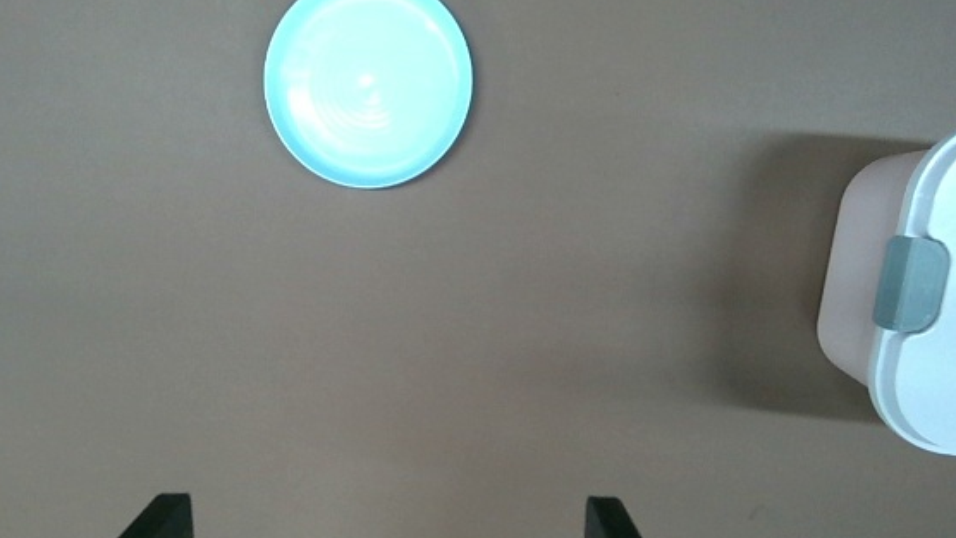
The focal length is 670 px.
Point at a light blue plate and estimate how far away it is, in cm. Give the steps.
Pixel: (368, 81)
Edge pixels: (265, 80), (471, 80)
Span in the image = 471 - 265 = 206 px
True span ≈ 18.5 cm
Depth = focal length · true span / span in the image = 670 · 18.5 / 206 = 60.2 cm
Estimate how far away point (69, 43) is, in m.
0.617
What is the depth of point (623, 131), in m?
0.598
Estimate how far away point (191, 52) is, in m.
0.611
